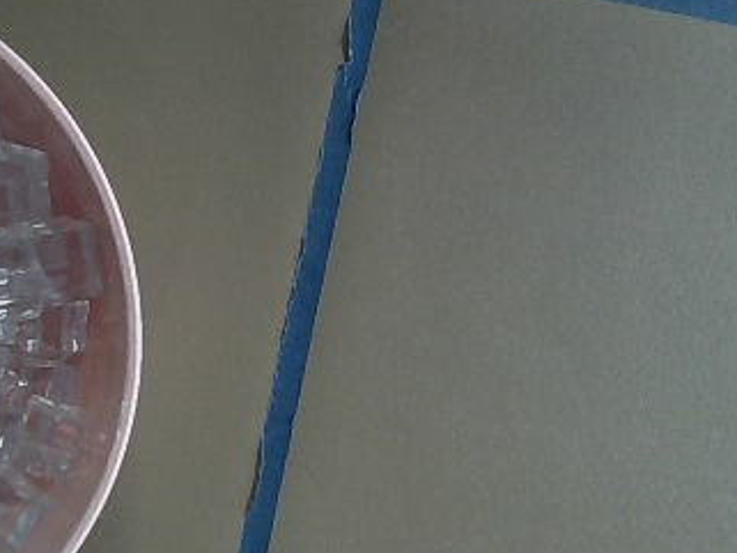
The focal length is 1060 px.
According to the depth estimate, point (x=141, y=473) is 366 millimetres from the camera.
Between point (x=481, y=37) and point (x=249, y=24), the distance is 81 millimetres.
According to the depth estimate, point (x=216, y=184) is 368 millimetres from the camera.
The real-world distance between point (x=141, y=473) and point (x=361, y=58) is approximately 165 millimetres.
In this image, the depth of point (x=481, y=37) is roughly 379 millimetres.
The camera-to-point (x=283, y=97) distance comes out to 371 millimetres.
